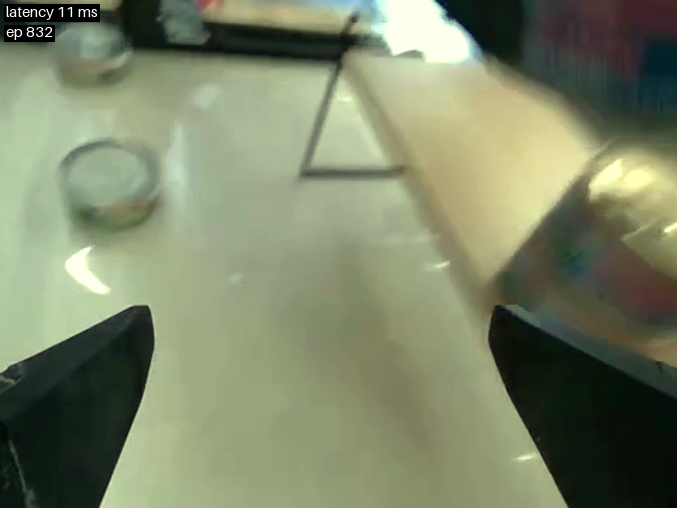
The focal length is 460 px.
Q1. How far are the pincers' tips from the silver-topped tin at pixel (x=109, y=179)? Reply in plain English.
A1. Something like 35.3 cm.

